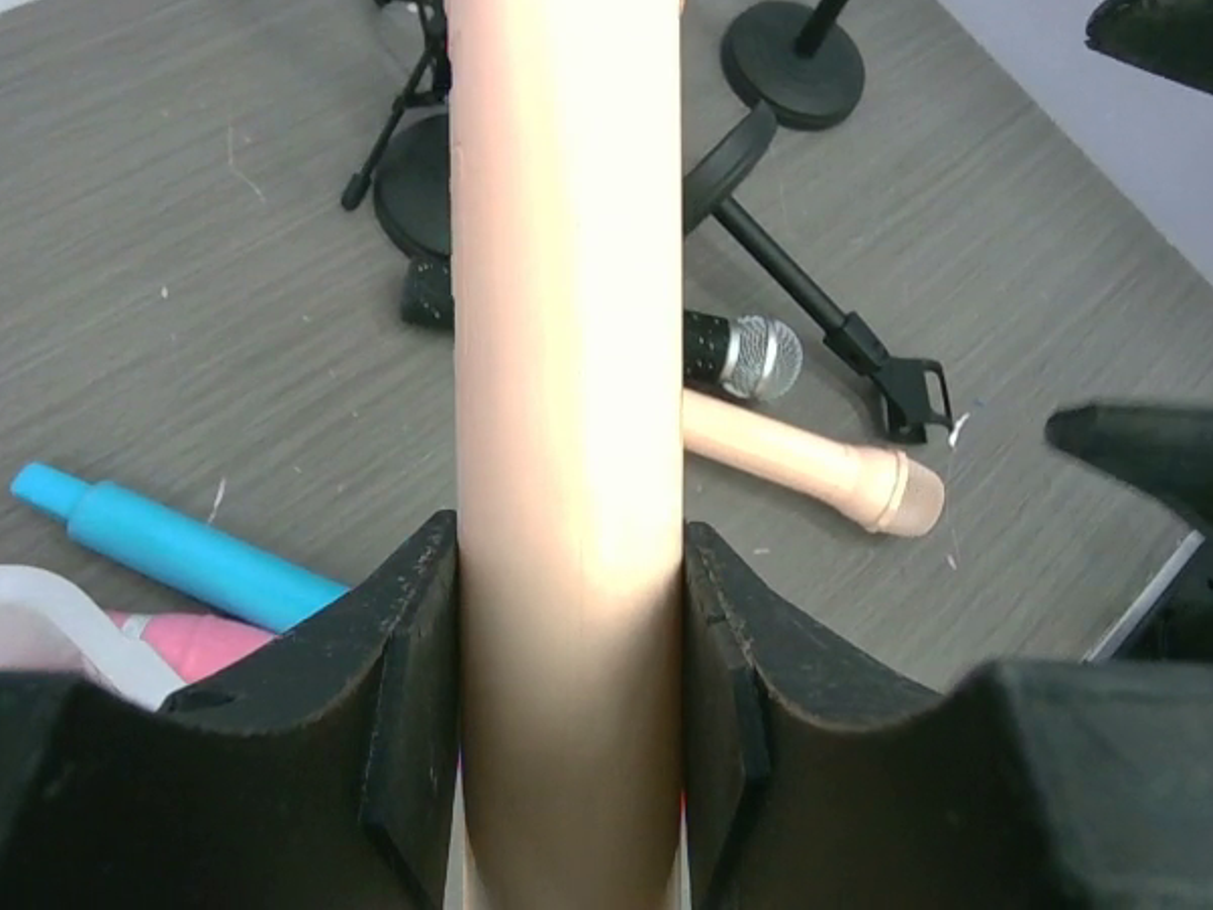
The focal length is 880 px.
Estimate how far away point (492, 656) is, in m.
0.117
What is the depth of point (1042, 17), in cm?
67.1
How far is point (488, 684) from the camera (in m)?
0.118
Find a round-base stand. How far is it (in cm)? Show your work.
Position in the image: (811, 85)
Opposite edges: (730, 25), (856, 106)
Size in the image = sqrt((856 - 730)**2 + (106 - 25)**2) = 150 px
Actual size ~ 10.7 cm
Depth = focal length * actual size / size in the image = 880 * 10.7 / 150 = 62.8 cm
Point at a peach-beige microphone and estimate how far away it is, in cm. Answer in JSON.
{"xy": [864, 480], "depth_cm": 48.6}
